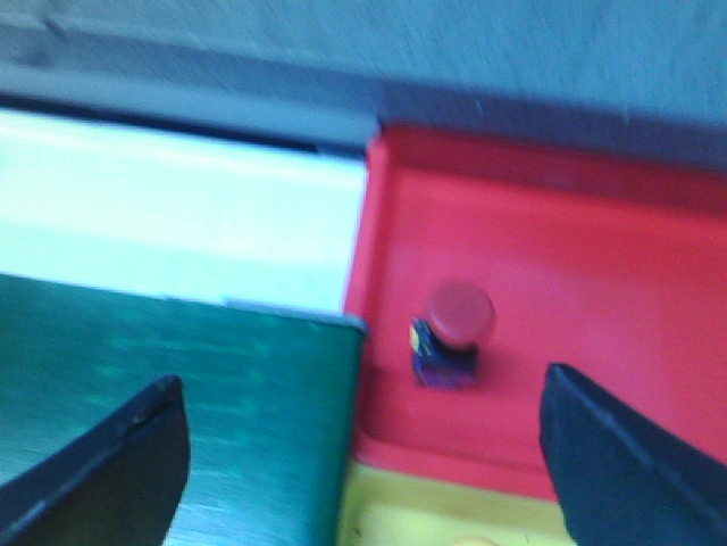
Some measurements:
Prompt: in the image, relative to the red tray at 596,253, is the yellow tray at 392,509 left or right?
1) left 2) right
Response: 1) left

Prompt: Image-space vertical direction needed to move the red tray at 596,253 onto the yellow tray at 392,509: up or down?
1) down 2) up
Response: 1) down

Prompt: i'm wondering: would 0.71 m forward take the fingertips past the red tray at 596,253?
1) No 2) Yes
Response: 2) Yes

